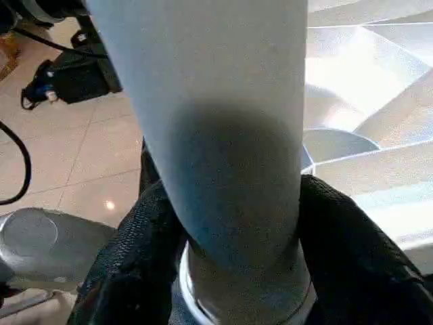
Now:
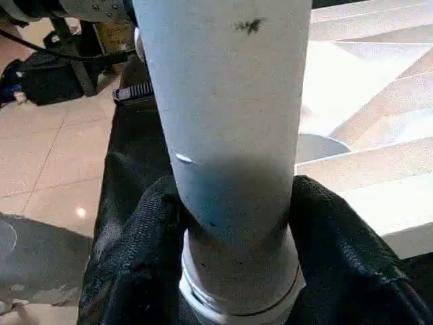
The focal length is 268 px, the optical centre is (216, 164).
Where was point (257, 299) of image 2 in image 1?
moved
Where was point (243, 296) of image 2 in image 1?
moved
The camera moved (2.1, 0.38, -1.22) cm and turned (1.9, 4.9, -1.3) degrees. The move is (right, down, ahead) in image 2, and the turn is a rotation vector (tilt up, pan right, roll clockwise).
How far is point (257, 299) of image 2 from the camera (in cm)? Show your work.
In image 1: it moved, so can't triangulate
Depth by eye ~ 8.8 cm
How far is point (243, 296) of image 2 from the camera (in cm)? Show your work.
In image 1: it moved, so can't triangulate
Depth by eye ~ 8.7 cm
